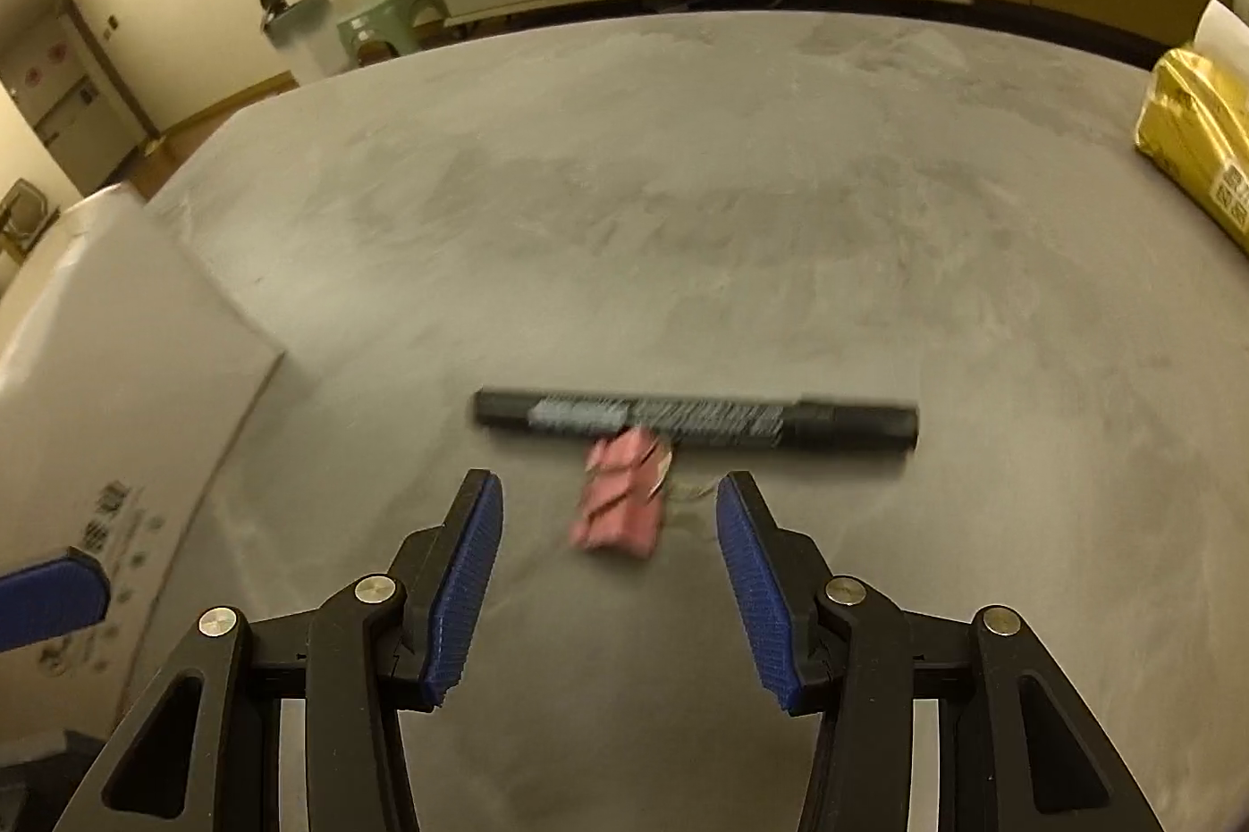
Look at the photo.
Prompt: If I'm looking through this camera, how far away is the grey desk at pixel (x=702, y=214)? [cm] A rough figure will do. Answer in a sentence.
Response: In this image, the depth of the grey desk at pixel (x=702, y=214) is roughly 22 cm.

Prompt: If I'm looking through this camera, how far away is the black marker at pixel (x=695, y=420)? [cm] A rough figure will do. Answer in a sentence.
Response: In this image, the depth of the black marker at pixel (x=695, y=420) is roughly 15 cm.

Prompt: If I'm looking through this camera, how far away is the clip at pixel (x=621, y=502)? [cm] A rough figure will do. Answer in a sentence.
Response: In this image, the depth of the clip at pixel (x=621, y=502) is roughly 14 cm.

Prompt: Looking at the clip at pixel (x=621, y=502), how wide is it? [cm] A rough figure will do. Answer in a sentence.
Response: The width across the clip at pixel (x=621, y=502) works out to 2 cm.

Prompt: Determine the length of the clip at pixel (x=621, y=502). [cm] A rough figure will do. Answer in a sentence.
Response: A ruler laid along the clip at pixel (x=621, y=502) would read about 3 cm.

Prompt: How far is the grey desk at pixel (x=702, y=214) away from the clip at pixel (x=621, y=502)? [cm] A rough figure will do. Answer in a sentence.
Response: The distance from the grey desk at pixel (x=702, y=214) to the clip at pixel (x=621, y=502) is 12 cm.

